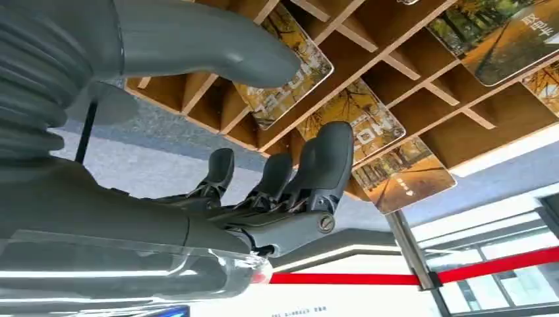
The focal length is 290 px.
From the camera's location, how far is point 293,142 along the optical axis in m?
0.21

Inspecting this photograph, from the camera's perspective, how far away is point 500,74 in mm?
136

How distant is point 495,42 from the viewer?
0.448 feet

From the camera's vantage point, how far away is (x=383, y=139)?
16.0 centimetres

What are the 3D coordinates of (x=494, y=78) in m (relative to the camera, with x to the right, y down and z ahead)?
(0.104, -0.040, 0.137)

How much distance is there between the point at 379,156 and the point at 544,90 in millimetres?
100

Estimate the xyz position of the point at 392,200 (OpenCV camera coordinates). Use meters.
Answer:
(0.079, 0.028, 0.200)

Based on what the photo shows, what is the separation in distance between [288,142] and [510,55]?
132 millimetres

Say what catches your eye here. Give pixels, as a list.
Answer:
- cards (369, 129)

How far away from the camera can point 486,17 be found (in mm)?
138

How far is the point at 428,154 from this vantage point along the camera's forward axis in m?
0.19

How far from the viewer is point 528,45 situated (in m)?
0.13

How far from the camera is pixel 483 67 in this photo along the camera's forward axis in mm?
139
